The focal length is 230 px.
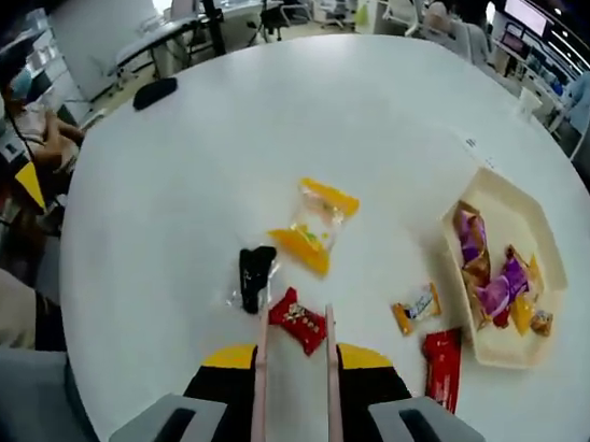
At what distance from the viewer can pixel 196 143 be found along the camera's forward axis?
0.825ft

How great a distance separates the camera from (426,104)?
28.6 centimetres

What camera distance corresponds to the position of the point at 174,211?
0.671 ft

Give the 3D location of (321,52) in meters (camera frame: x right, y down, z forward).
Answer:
(0.054, -0.367, 0.391)

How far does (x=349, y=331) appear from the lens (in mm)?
146

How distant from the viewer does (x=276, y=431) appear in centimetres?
11.0

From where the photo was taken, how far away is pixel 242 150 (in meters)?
0.238

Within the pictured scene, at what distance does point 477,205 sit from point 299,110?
0.240 m

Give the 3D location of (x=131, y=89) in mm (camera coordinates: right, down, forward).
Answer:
(-2337, -1966, 2253)

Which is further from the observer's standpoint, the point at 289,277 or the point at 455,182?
the point at 455,182

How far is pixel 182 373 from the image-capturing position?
132mm

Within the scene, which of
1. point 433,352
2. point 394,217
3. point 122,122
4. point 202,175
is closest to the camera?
point 433,352

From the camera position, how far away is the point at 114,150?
0.905 ft

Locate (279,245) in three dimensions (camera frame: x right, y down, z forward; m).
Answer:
(-0.012, 0.020, 0.181)

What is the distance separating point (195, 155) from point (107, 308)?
195 mm

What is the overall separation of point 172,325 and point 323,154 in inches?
8.42

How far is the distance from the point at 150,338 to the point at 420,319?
8.62 inches

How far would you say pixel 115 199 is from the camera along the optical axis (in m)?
0.221

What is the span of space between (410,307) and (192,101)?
400 millimetres

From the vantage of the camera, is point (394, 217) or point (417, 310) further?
point (394, 217)

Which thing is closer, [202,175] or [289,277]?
[289,277]

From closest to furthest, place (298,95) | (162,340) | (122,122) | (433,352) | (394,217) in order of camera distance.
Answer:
1. (433,352)
2. (162,340)
3. (394,217)
4. (298,95)
5. (122,122)

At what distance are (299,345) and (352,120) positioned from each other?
25.0cm
